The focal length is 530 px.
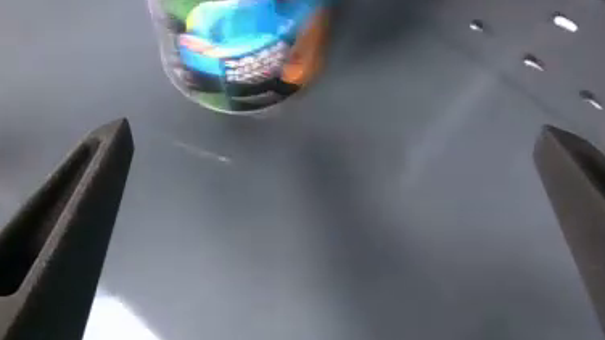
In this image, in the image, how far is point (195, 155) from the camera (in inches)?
8.22

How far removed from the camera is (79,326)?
91mm

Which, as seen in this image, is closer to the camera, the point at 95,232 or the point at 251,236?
the point at 95,232

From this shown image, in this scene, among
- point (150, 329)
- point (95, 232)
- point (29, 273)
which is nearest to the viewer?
point (29, 273)

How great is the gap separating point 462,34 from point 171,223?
13.5cm

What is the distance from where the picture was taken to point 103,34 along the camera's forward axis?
22.9cm

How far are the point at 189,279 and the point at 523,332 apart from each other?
121 mm

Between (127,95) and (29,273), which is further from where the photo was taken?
(127,95)

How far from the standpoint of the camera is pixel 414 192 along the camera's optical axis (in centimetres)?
20.6

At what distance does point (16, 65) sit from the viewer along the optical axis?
22.2 cm

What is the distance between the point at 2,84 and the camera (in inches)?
8.62

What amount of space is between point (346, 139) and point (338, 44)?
4.6 cm

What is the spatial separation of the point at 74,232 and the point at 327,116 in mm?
141

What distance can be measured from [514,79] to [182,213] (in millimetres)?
139

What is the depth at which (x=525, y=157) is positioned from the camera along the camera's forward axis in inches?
8.40

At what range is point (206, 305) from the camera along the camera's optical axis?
18.7cm

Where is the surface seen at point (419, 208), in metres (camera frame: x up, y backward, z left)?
(-0.015, -0.204, -0.045)

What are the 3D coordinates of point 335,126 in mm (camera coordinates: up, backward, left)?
(18, -216, -14)

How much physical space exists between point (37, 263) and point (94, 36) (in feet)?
0.573

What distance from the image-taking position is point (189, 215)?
0.200 m

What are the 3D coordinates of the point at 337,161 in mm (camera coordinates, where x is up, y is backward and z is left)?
(3, -210, -14)

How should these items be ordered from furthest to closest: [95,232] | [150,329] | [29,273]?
[150,329] > [95,232] > [29,273]

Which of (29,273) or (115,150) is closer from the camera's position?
(29,273)
